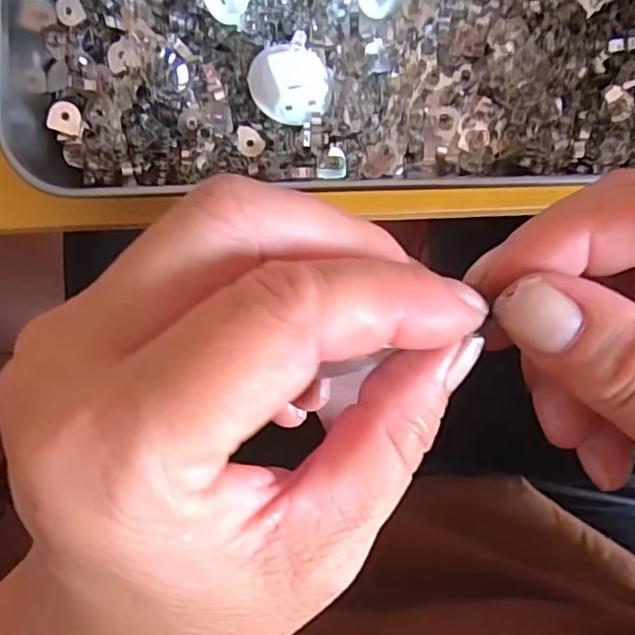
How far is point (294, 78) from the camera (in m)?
0.225
